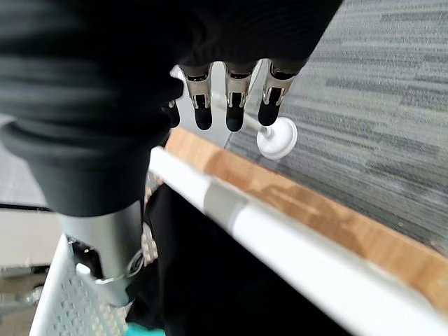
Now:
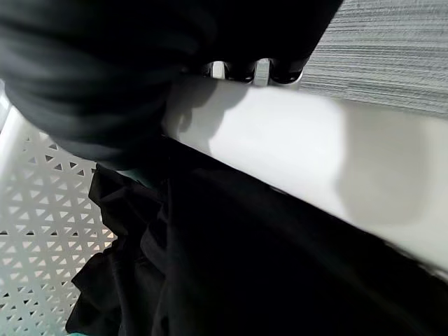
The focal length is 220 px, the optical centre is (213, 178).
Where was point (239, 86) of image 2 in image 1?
moved
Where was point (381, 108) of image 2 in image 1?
moved
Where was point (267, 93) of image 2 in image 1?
moved
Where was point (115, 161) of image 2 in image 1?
on the gripper
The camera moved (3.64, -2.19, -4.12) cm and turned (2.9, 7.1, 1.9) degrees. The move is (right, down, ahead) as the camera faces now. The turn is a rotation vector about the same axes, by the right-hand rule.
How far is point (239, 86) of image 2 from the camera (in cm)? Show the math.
Same point in image 1: it moved, so can't triangulate
Depth ≈ 7.4 cm
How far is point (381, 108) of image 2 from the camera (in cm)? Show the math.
Same point in image 1: it moved, so can't triangulate
Depth ≈ 5.5 cm
